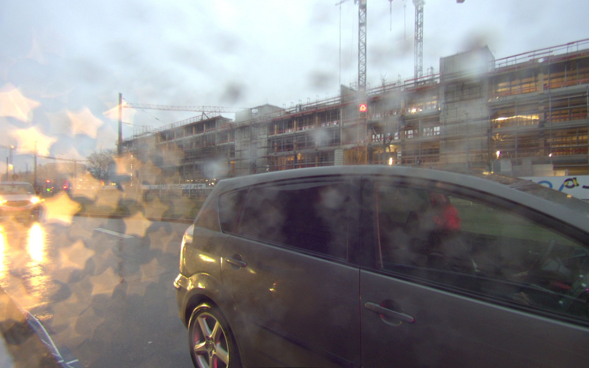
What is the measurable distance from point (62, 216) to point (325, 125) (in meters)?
45.5

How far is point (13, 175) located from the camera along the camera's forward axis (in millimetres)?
35029

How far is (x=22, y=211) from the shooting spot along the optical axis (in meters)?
15.0

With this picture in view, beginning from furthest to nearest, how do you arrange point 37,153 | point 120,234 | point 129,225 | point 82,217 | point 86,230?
point 37,153
point 82,217
point 129,225
point 86,230
point 120,234

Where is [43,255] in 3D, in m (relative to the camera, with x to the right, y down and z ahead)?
(-5.45, 1.57, 6.77)

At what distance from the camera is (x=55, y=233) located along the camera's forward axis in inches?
398

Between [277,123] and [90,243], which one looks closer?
[90,243]

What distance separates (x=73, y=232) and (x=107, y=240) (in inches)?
104

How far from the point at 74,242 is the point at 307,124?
172ft

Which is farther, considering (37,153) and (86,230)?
(37,153)

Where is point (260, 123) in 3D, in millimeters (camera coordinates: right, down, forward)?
(-6224, -12388, 65076)

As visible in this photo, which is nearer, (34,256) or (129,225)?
(34,256)

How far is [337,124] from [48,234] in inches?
1914

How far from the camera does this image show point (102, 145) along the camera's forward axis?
30.3m

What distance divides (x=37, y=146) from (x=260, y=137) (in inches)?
1602

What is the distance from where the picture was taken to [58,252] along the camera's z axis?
22.9ft

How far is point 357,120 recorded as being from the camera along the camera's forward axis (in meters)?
47.1

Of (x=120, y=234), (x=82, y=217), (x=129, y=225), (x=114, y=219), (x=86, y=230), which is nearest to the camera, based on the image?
(x=120, y=234)

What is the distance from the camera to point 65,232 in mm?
10118

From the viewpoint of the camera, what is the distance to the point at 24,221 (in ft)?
45.8

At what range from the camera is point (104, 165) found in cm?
3039

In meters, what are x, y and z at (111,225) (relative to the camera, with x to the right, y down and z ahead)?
(-6.92, 1.62, 11.88)

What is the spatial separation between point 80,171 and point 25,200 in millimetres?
25873
